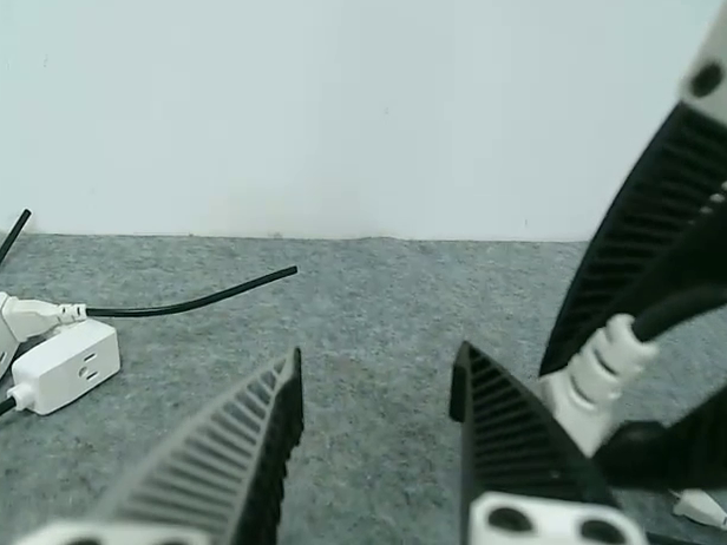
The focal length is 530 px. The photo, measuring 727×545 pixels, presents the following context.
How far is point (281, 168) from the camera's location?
462 mm

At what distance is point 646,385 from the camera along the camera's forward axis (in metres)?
0.41

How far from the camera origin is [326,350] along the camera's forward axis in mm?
365

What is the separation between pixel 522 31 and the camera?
0.45 m

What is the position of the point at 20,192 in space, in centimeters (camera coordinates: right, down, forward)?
(-25.5, -5.9, 39.4)

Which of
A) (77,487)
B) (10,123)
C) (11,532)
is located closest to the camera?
(11,532)

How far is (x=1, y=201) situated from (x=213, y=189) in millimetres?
153

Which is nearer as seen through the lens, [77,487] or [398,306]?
[77,487]

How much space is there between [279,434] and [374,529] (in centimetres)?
18.1

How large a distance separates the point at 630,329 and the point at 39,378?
25.6cm

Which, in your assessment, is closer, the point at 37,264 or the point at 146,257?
the point at 37,264

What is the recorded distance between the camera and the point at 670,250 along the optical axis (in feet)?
0.37

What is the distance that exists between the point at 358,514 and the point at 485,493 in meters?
0.20

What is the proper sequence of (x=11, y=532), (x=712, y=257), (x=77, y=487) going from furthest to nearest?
(x=77, y=487) > (x=11, y=532) > (x=712, y=257)

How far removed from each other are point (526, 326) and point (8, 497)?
0.38m

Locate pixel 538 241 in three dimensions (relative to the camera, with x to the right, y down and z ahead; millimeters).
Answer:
(198, -35, 604)

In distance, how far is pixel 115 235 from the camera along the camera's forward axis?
425 millimetres

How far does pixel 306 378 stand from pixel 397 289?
15.0 centimetres

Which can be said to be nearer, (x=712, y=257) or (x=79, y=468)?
(x=712, y=257)

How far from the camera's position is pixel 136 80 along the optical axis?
0.38 m

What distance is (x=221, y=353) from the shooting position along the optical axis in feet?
1.11

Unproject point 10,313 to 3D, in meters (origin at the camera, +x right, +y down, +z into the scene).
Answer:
(-0.185, 0.021, 0.277)

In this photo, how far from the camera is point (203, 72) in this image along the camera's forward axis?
0.40 metres
